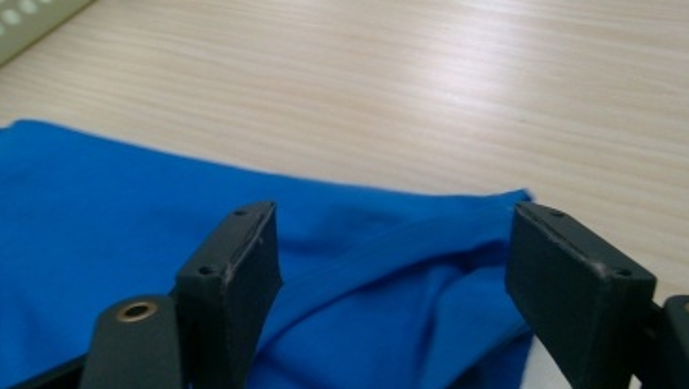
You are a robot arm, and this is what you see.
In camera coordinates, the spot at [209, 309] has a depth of 0.068 m.
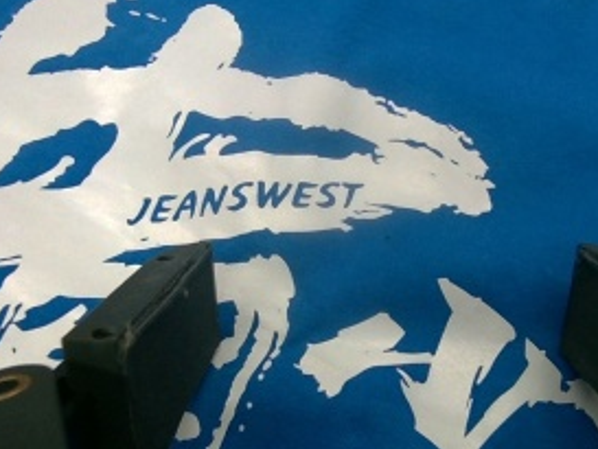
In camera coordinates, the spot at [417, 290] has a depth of 0.090 m.
